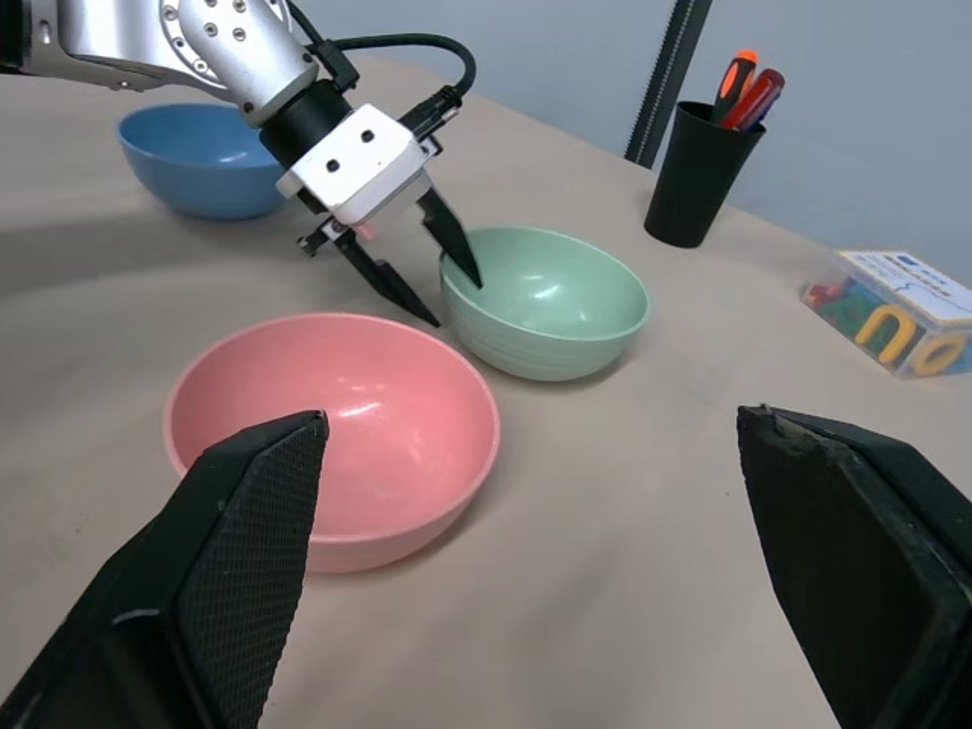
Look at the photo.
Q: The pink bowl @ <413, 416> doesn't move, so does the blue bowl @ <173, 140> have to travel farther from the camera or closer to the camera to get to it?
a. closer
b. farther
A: a
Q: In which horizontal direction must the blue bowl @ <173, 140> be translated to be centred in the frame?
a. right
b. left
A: a
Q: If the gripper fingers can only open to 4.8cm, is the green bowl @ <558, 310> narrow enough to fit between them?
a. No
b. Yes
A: a
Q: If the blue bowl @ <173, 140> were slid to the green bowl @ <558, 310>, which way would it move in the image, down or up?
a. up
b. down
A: b
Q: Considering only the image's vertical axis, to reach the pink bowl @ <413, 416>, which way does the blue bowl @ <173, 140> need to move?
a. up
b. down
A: b
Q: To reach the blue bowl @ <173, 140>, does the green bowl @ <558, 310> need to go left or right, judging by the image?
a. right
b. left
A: b
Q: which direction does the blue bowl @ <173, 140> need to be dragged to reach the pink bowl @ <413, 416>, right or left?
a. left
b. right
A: b
